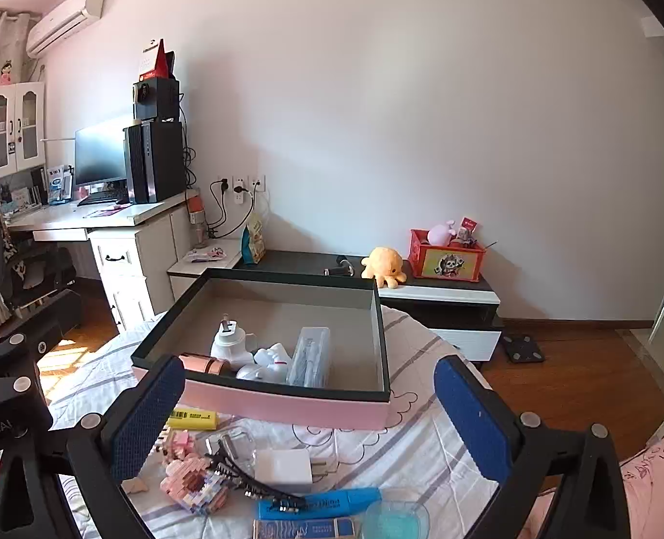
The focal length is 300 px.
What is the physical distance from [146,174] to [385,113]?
3.586 feet

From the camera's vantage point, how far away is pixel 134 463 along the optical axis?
0.057 m

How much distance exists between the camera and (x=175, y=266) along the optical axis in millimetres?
1221

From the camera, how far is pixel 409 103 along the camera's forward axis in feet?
3.899

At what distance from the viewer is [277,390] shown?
0.257 metres

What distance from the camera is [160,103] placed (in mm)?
1004

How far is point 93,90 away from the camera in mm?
1156

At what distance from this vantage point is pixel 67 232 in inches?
37.26

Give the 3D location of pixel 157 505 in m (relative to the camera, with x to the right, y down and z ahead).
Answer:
(-0.144, 0.205, 0.162)

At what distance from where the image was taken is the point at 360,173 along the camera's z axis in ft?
4.383

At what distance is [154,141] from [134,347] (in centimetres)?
104.7

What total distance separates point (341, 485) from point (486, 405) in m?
0.208

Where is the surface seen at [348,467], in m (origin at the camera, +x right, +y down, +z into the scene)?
(0.019, 0.182, 0.231)

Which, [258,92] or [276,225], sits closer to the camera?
[258,92]

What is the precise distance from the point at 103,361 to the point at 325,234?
4.030 feet

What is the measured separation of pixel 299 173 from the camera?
1.353 m

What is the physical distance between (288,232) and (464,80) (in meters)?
1.174

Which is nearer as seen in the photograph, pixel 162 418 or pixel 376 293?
pixel 162 418

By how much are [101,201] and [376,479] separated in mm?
1691

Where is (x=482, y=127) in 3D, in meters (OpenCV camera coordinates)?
(0.738, -0.683, 1.194)

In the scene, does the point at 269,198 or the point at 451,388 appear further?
the point at 269,198

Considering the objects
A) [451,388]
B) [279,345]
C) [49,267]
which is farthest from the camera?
[49,267]

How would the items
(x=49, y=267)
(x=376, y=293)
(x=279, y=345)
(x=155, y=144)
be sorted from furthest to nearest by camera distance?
(x=49, y=267) > (x=155, y=144) > (x=376, y=293) > (x=279, y=345)
